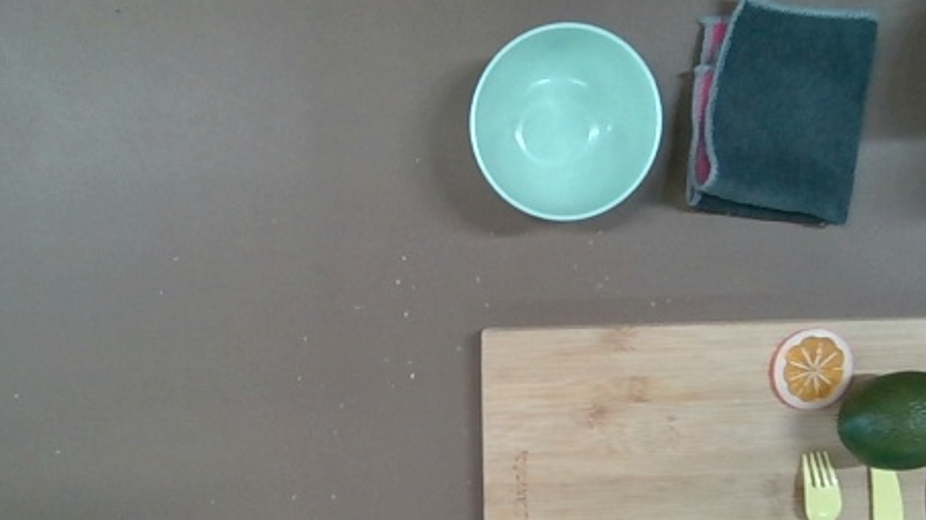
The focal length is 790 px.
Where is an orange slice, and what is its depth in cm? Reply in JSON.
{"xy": [813, 360], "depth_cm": 54.8}
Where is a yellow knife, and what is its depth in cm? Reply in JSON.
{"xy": [886, 492], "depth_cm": 56.5}
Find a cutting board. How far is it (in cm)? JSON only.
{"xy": [642, 447], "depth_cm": 56.1}
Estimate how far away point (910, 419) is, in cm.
49.7
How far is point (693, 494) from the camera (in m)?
0.567
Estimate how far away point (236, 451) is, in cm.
57.6
